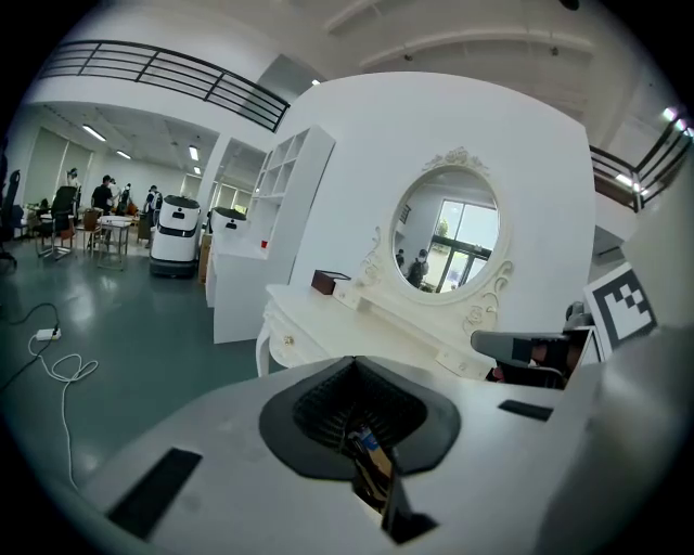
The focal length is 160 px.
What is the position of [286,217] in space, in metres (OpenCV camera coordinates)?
(-0.483, -0.455, 1.165)

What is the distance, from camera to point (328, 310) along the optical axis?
2.111 feet

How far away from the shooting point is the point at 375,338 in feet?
1.760

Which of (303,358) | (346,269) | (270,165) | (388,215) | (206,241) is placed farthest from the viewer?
(206,241)

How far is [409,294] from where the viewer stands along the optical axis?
2.223 feet

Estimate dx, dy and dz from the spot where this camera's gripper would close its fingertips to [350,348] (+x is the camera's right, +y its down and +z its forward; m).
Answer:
(-0.007, 0.149, 0.331)

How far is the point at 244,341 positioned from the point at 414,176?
168.2 cm

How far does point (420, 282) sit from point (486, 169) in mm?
556

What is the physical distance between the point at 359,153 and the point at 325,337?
3.876 ft

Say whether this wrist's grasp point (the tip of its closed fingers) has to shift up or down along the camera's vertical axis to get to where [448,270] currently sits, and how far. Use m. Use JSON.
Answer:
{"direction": "up", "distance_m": 0.080}

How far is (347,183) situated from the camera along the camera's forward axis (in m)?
1.036

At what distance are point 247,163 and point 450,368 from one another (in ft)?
15.125

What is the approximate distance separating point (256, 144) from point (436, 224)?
347.7 cm

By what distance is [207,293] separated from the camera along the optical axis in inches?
56.16

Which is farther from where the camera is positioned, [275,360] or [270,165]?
[270,165]

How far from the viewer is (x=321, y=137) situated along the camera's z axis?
1081mm

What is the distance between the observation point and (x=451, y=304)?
1.849 ft

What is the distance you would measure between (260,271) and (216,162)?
2.618 m

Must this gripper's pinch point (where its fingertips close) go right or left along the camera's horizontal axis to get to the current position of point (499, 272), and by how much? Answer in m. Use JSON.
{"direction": "right", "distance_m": 0.514}

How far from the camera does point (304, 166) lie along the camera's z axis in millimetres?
1100

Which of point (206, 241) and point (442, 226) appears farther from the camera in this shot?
point (206, 241)

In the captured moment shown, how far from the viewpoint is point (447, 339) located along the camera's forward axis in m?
0.475

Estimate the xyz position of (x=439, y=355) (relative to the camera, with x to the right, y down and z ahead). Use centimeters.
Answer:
(29.9, 26.2, 48.0)

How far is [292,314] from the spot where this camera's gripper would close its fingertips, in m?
0.465

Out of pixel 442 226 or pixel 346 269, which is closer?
pixel 442 226

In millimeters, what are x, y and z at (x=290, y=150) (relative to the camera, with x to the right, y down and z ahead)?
(-516, -1091, 1157)

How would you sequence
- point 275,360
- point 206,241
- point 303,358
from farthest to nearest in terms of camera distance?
point 206,241 > point 275,360 > point 303,358
